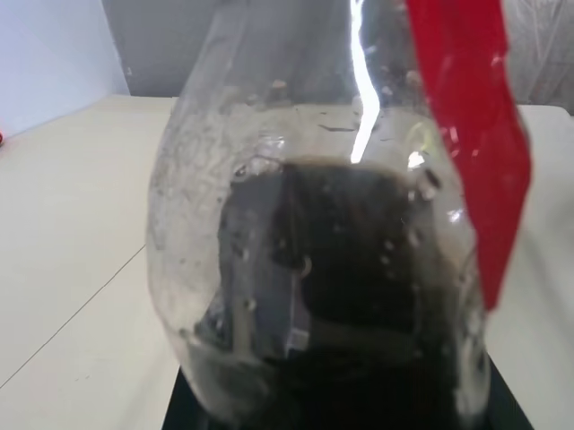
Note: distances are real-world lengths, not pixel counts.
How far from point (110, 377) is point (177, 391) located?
0.194 metres

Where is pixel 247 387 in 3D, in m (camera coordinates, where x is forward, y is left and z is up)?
(0.062, 0.007, -0.030)

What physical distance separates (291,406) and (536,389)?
202 mm

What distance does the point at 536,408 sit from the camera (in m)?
0.187

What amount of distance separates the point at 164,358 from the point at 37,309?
0.130 meters

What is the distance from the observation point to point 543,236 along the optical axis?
286mm

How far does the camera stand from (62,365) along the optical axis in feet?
0.770

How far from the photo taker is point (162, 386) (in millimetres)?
217

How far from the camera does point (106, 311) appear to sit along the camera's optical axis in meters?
0.272

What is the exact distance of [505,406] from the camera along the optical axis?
0.062 metres

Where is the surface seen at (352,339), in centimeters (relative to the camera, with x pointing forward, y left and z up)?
(6.6, -1.2, -2.3)

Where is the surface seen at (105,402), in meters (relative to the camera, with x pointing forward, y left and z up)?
(0.210, 0.110, -0.112)

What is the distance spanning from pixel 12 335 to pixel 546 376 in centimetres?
35.8

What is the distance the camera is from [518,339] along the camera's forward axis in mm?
220

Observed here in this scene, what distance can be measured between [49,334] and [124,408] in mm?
97

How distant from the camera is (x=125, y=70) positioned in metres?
0.929

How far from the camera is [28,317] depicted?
0.897ft
